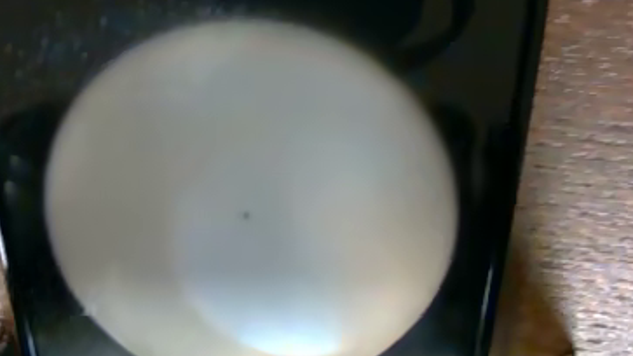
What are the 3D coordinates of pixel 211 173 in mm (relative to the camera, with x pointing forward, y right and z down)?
(74, -14, -1)

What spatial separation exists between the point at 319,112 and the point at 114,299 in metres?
0.04

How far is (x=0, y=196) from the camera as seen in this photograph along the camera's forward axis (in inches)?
3.03

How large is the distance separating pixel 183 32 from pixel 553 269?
0.217 ft

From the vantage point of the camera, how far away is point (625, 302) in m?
0.09

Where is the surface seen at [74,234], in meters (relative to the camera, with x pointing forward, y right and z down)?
(0.078, -0.034, 0.008)

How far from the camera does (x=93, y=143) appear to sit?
73 millimetres

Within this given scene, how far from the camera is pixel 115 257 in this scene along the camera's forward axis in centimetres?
7.9

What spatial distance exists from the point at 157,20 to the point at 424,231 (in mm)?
45

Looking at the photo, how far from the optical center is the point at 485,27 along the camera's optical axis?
0.07m

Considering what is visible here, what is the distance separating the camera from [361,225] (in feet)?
0.25

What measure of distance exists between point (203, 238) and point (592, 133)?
0.06m

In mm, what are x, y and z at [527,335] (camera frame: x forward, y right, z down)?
(95, 35, 26)

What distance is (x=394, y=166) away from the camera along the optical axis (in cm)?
7.5

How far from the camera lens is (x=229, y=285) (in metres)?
0.08

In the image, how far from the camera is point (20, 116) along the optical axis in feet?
0.24

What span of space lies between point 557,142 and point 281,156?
0.133 feet
